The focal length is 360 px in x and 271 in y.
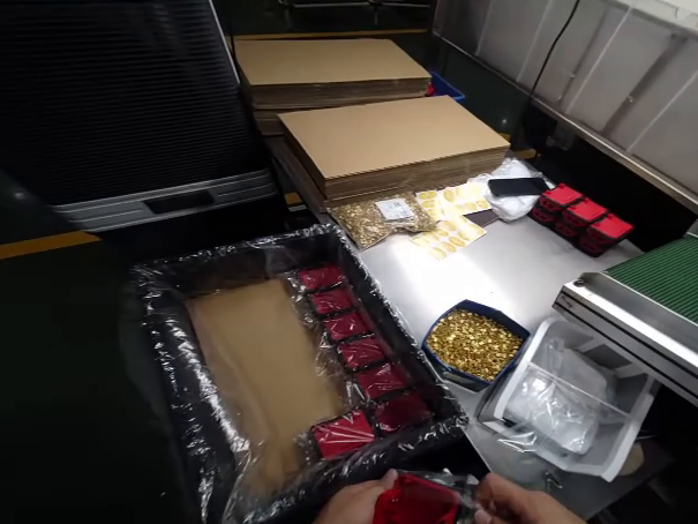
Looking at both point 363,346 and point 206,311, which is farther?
point 206,311

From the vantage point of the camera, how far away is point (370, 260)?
842mm

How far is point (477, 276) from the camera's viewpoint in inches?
32.02

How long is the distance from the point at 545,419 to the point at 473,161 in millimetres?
772

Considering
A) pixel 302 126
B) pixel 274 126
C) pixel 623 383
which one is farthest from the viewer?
pixel 302 126

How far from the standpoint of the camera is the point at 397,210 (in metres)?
0.842

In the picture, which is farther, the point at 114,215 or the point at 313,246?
the point at 114,215

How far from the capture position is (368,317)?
0.674m

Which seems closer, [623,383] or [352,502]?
[352,502]

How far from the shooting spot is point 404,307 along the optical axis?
77.8 centimetres

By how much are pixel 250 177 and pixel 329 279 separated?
0.643 meters

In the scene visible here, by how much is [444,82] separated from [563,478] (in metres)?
1.411

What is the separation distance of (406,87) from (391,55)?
163 millimetres

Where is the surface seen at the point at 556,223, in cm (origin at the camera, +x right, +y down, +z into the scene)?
(51.6, -13.0, 82.2)

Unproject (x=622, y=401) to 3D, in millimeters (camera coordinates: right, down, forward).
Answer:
(476, 324, 535)

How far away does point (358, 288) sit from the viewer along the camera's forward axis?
691 mm

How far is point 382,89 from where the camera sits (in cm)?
106.1

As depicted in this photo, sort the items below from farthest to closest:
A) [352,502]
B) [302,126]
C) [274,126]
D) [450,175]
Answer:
[302,126], [274,126], [450,175], [352,502]

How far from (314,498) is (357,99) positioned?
1212 mm

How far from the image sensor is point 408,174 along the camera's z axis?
872 mm

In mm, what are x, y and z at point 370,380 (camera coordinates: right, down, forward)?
(41, 292, 654)

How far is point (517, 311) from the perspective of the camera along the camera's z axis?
2.404ft

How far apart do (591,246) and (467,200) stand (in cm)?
34.0
